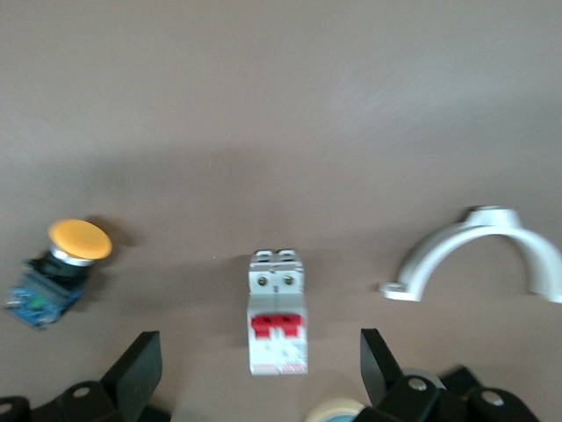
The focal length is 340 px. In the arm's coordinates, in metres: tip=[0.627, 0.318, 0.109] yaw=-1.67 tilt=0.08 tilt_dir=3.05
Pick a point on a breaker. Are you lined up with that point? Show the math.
Breaker: pixel (277, 312)
Where the gripper would land: (265, 285)
Gap right in the image ≈ 0.008 m
Gap up in the image ≈ -0.009 m
Image right, in the arm's axes = (cos(yaw), sin(yaw)) = (cos(-1.67), sin(-1.67)) = (-0.099, -0.995)
Image up, in the arm's axes = (-sin(yaw), cos(yaw)) = (0.995, -0.099)
Move = gap right × image right + gap up × image up = 0.008 × (-0.099, -0.995) + (-0.009) × (0.995, -0.099) = (-0.010, -0.007) m
Goal = tip + move = (0.627, 0.318) + (-0.010, -0.007) = (0.617, 0.311) m
Distance to move = √((-0.010)² + (-0.007)²) = 0.012 m
Lined up (within 0.02 m)? 0.012 < 0.02, so yes
